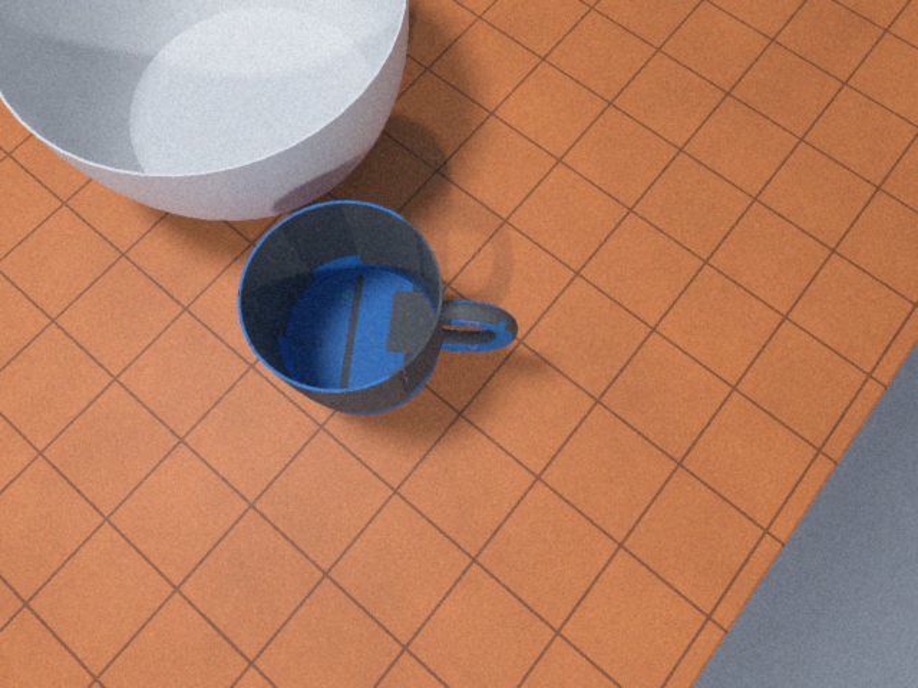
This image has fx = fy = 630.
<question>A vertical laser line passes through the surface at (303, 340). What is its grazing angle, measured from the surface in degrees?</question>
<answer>roughly 90°</answer>
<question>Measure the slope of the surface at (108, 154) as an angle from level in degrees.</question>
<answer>roughly 64°</answer>
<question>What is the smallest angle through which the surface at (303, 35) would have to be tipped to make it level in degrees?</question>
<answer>roughly 0°</answer>
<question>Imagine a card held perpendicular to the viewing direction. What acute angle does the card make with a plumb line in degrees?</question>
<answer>roughly 73°</answer>
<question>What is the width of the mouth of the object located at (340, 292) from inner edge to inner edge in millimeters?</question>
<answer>roughly 76 millimetres</answer>
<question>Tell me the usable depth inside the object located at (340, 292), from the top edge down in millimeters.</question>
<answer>roughly 60 millimetres</answer>
